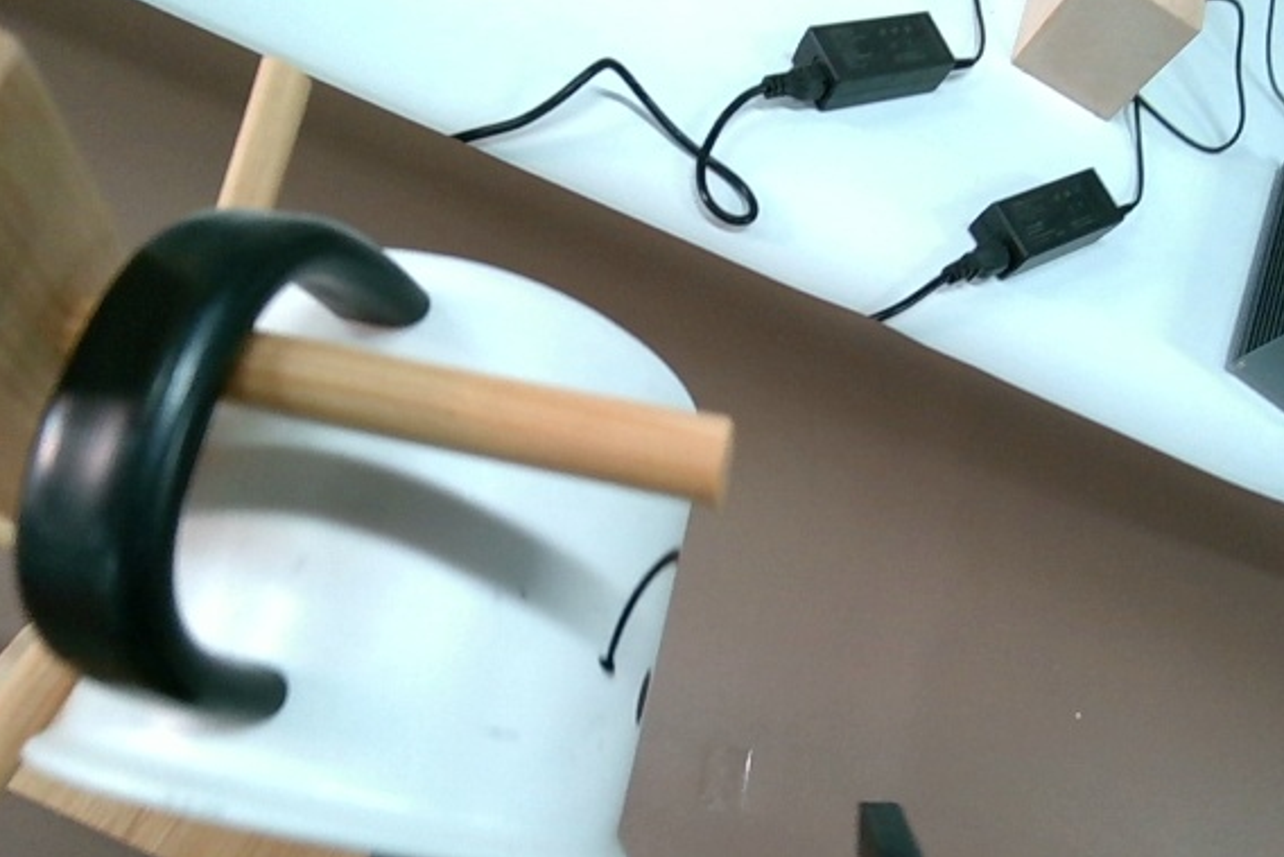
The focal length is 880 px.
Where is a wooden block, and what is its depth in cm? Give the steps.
Position in the image: (1108, 26)
Edges: (1016, 38), (1192, 38)
Size in pixels = 1192 − 1016 = 176 px
Real size ≈ 12.4 cm
Depth = focal length × real size ÷ size in pixels = 880 × 12.4 ÷ 176 = 62.0 cm
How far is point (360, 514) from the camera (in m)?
0.119
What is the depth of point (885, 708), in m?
0.459
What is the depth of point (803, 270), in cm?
55.5
